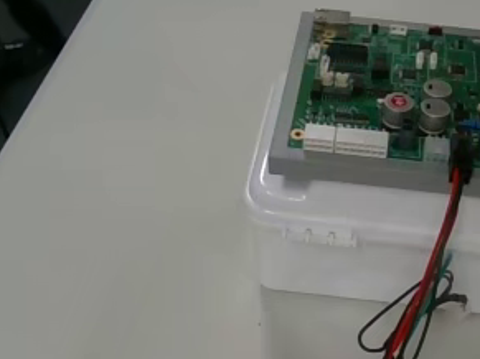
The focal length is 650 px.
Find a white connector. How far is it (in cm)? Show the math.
Pixel: (347, 140)
Edges: (336, 140), (388, 144)
Size in pixels = √((388 - 336)² + (144 - 140)²) = 52 px
Real size ≈ 3.1 cm
Distance = focal length · real size / size in pixels = 650 · 3.1 / 52 = 38.8 cm
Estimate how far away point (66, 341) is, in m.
0.457
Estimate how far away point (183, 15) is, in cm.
71.7
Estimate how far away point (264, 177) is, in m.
0.425
